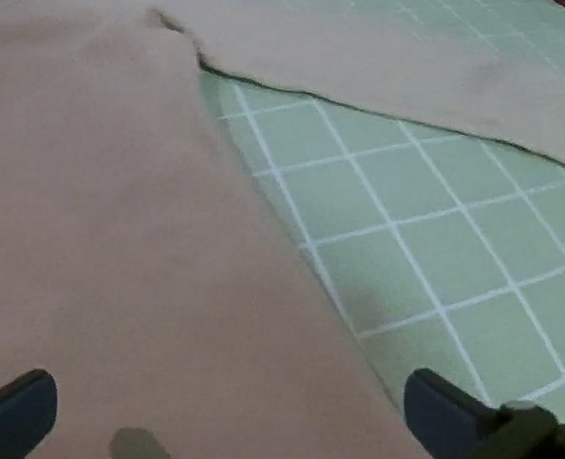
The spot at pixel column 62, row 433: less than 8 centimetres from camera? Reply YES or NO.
NO.
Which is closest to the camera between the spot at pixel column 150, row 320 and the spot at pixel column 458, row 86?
Going with the spot at pixel column 150, row 320.
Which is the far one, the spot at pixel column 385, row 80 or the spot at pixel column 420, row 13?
The spot at pixel column 420, row 13 is further.
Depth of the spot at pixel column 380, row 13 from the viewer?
The depth is 37.2 centimetres.
